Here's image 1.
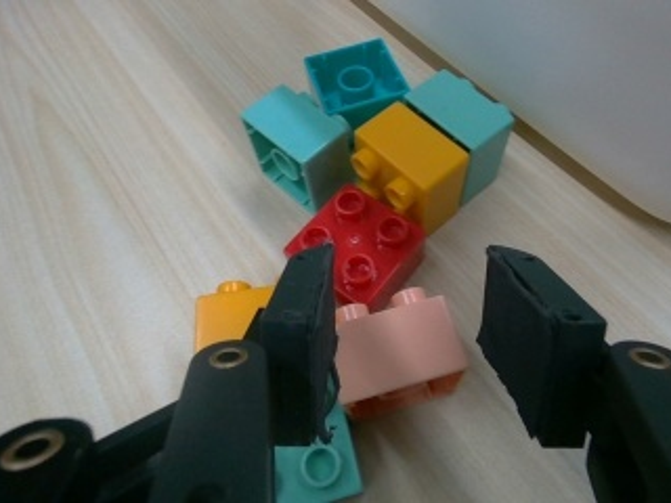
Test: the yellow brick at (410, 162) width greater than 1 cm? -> yep
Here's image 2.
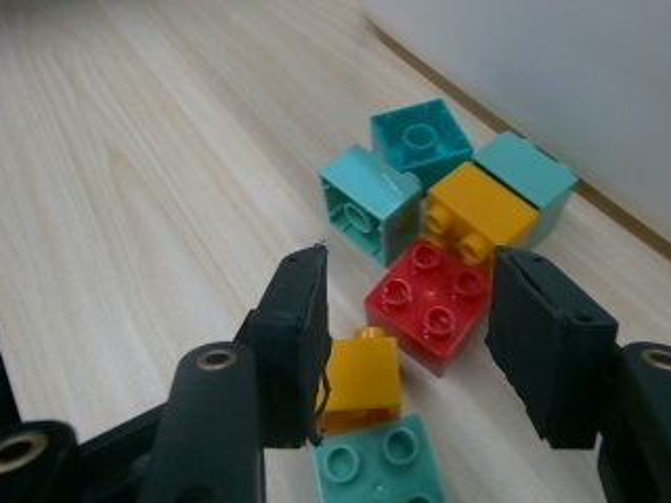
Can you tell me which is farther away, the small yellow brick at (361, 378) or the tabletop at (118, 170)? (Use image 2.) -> Comparing how far the small yellow brick at (361, 378) and the tabletop at (118, 170) are from the camera, the farther is the tabletop.
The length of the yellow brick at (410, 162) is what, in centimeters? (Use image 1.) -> In the real world, the longest dimension of the yellow brick at (410, 162) is about 4.0 cm.
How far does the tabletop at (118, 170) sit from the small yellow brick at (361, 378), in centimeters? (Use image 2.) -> A string stretched from the small yellow brick at (361, 378) to the tabletop at (118, 170) would measure 15.8 cm.
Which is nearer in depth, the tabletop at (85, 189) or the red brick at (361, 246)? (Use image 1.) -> Depth-wise, of the tabletop at (85, 189) and the red brick at (361, 246), the nearer is the red brick.
